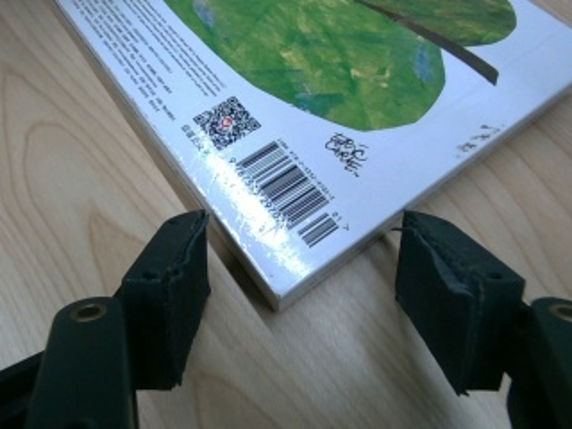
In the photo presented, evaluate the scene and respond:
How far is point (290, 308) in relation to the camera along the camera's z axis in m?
0.105

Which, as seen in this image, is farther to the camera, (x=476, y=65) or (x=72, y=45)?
(x=72, y=45)

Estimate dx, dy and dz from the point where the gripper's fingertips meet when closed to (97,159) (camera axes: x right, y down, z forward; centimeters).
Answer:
(-6.5, -2.4, 0.9)

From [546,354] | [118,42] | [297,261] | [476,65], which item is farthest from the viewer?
[118,42]

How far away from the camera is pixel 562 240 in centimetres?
11.6

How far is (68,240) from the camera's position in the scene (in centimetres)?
11.1

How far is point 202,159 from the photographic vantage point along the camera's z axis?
0.094 metres

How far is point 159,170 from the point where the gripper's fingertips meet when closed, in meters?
0.049

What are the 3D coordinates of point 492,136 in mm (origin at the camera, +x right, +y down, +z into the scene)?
(51, -19, 98)

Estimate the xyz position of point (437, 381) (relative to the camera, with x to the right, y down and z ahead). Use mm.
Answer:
(38, 42, 100)

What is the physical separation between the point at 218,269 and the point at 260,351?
0.025 m

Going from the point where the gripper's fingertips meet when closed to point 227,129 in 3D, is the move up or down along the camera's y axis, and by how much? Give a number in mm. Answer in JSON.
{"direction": "up", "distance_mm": 28}

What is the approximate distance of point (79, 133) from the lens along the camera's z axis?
0.126 meters

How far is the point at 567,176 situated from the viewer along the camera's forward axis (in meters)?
0.125

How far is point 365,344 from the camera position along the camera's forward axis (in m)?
0.103

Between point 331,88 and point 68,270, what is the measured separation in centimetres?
8.9

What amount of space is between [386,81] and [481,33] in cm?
3.7

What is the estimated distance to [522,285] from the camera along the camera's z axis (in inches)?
2.55

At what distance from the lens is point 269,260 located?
90 millimetres

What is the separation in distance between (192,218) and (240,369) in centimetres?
4.2

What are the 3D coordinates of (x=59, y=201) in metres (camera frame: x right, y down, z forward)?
(-0.070, -0.004, 0.116)

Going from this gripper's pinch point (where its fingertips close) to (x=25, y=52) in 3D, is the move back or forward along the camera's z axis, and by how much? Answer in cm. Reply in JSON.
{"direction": "forward", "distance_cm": 2.6}

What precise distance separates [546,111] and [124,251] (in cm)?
14.2

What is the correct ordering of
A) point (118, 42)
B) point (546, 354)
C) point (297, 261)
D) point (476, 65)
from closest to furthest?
1. point (546, 354)
2. point (297, 261)
3. point (476, 65)
4. point (118, 42)

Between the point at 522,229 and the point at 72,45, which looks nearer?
the point at 522,229

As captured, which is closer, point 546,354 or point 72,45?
point 546,354

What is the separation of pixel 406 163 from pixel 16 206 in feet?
0.373
